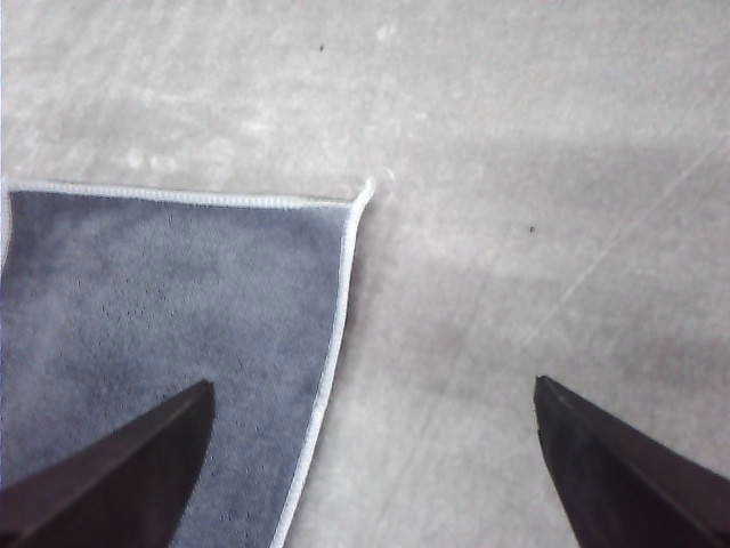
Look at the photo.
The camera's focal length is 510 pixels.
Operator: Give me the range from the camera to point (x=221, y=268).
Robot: 27.9 centimetres
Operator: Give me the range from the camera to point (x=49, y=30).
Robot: 41.4 centimetres
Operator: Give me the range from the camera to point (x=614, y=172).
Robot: 22.8 centimetres
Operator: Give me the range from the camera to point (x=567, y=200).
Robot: 23.1 centimetres
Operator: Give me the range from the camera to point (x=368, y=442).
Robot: 22.4 centimetres
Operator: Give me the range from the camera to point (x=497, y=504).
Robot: 20.0 centimetres
